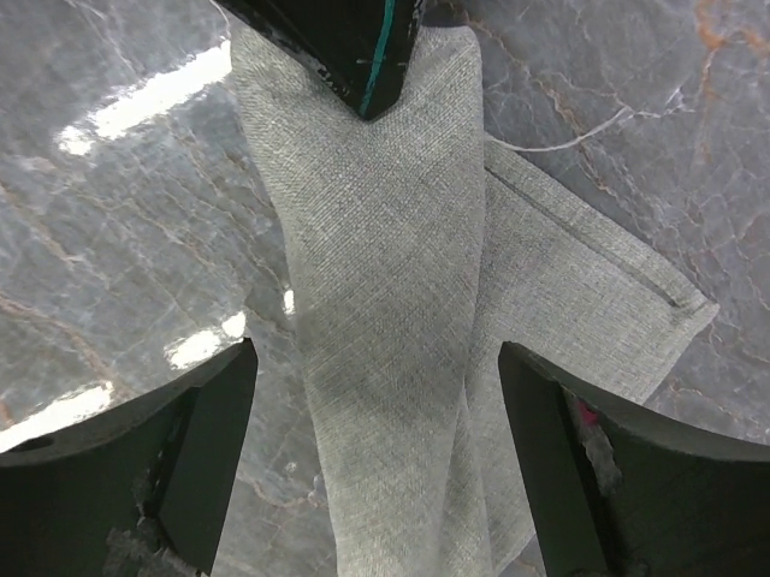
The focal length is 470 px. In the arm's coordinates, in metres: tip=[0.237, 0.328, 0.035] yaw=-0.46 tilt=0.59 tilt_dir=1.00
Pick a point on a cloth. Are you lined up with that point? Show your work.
Cloth: at (434, 249)
Spot straight below the gripper: (376, 355)
Error right in the image ≈ 0.017 m
Error up in the image ≈ 0.033 m
Image right, in the arm's axes = (cos(yaw), sin(yaw)) = (cos(-0.46), sin(-0.46)) = (0.896, -0.444)
Image up, in the arm's axes = (-sin(yaw), cos(yaw)) = (0.444, 0.896)
Move = error right * image right + error up * image up = 0.017 * (0.896, -0.444) + 0.033 * (0.444, 0.896) = (0.030, 0.022) m
Goal = tip + move = (0.237, 0.328) + (0.030, 0.022) = (0.267, 0.350) m
Distance to move = sqrt(0.030^2 + 0.022^2) = 0.037 m
Lined up (within 0.02 m)? 0.037 >= 0.02, so no
